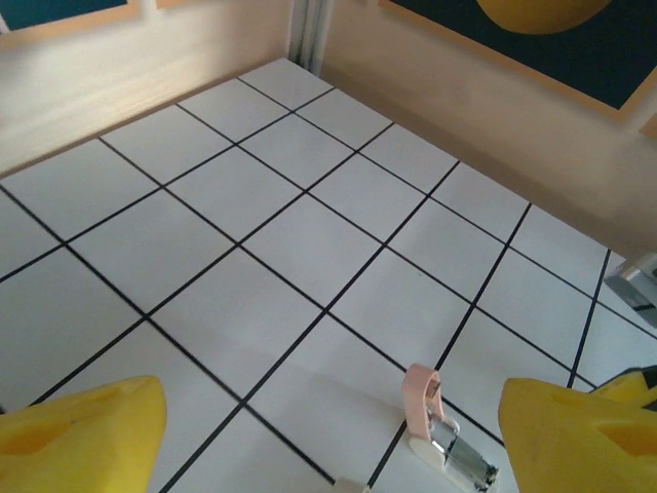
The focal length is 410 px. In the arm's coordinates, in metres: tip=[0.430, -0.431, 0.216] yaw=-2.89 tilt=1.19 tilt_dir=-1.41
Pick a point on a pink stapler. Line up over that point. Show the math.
Pink stapler: at (443, 432)
Spot straight below the gripper: below the image
Gap right in the image ≈ 0.115 m
Gap up in the image ≈ 0.050 m
Image right, in the arm's axes = (cos(yaw), sin(yaw)) = (cos(-2.89), sin(-2.89)) = (-0.969, -0.249)
Image up, in the arm's axes = (-sin(yaw), cos(yaw)) = (0.249, -0.969)
Move = gap right × image right + gap up × image up = 0.115 × (-0.969, -0.249) + 0.050 × (0.249, -0.969) = (-0.099, -0.077) m
Target = tip + move = (0.430, -0.431) + (-0.099, -0.077) = (0.331, -0.508) m
Length of the move = √((-0.099)² + (-0.077)²) = 0.125 m
Lined up to begin with (within 0.02 m)? 0.125 ≥ 0.02, so no
